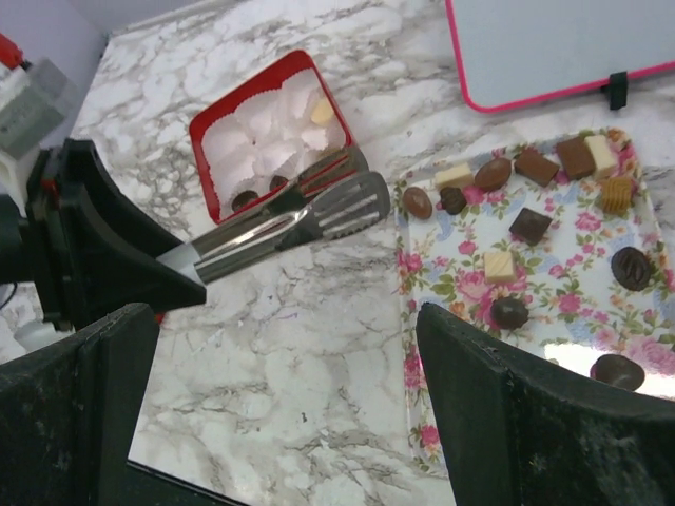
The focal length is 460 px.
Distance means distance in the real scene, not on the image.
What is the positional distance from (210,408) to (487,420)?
455mm

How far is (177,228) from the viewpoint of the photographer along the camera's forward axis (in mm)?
614

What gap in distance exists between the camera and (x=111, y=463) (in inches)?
4.32

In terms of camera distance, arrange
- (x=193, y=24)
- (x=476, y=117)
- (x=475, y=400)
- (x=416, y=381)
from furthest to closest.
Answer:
1. (x=193, y=24)
2. (x=476, y=117)
3. (x=416, y=381)
4. (x=475, y=400)

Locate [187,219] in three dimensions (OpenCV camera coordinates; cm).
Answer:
(-20.6, -4.5, 61.2)

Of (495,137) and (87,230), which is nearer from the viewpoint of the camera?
(87,230)

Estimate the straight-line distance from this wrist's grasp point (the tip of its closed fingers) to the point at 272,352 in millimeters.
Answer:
357

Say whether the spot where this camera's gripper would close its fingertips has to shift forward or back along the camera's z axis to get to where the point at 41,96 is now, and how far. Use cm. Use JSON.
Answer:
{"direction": "forward", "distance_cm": 5.5}

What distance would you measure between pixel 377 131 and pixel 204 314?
301 millimetres

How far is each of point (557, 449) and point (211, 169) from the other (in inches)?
22.46

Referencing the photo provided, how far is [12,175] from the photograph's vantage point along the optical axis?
0.217m

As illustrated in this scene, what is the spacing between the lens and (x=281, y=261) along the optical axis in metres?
0.529

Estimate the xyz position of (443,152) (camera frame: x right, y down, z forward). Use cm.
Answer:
(11.2, -10.8, 50.2)

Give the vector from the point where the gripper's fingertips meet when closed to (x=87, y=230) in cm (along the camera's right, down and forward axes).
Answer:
(-12.4, -3.3, 9.9)

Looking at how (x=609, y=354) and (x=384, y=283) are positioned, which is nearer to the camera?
(x=609, y=354)

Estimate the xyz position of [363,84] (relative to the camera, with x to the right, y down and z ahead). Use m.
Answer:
(0.031, -0.211, 0.580)

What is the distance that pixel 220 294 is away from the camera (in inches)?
21.46

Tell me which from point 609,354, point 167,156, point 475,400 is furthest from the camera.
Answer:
point 167,156

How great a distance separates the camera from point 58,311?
0.873ft

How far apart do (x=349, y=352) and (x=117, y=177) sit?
1.617ft

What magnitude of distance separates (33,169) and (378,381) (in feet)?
1.092

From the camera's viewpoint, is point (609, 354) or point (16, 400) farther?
point (609, 354)

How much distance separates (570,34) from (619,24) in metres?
0.037

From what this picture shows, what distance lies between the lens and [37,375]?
0.082 meters

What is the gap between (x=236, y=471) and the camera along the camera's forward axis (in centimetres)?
45.7

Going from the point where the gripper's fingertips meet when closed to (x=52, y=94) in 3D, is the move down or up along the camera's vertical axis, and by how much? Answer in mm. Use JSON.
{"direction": "up", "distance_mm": 96}

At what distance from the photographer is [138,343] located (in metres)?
0.129
